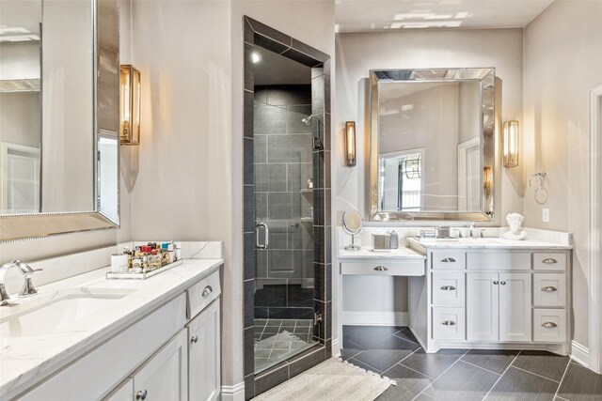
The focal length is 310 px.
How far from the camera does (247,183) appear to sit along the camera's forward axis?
210cm

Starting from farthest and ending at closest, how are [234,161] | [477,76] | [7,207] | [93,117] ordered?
1. [477,76]
2. [234,161]
3. [93,117]
4. [7,207]

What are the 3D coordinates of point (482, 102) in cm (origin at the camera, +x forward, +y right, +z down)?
(323, 187, -101)

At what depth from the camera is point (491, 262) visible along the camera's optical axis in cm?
270

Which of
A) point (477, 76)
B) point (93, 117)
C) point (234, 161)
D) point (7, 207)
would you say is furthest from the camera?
point (477, 76)

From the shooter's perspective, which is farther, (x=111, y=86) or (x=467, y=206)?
(x=467, y=206)

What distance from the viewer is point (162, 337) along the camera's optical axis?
1.29 metres

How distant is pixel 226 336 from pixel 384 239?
5.50 feet

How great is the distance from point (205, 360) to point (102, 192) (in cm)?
108

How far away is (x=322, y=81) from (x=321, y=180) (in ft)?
2.71

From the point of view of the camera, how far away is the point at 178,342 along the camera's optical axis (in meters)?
1.43

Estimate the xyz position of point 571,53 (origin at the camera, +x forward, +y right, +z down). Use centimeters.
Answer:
(266, 230, -125)

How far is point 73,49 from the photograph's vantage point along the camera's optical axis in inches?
61.4

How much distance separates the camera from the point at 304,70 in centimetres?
341

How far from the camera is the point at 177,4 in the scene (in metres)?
2.04

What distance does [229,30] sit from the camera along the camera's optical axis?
6.62 feet

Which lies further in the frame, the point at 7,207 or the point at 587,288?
the point at 587,288

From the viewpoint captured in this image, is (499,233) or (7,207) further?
(499,233)

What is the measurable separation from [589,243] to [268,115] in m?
3.10

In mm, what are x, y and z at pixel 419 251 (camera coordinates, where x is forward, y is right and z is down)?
(2939, 1106, 476)

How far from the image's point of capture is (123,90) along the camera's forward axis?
6.14 feet

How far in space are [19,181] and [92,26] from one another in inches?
35.9

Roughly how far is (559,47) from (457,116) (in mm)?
955
